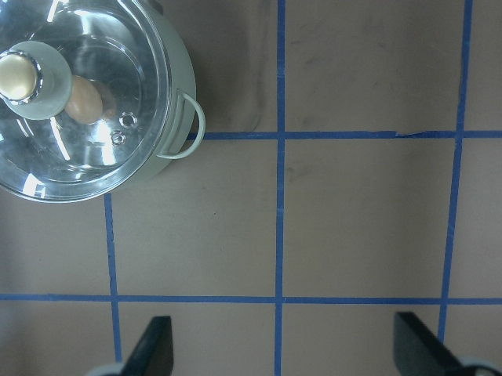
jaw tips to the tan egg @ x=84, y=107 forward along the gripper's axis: 24 cm
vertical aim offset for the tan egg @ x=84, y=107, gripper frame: 12 cm up
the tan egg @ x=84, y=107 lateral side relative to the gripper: Left
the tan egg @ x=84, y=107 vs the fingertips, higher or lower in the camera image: Higher
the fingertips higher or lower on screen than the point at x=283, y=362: Higher
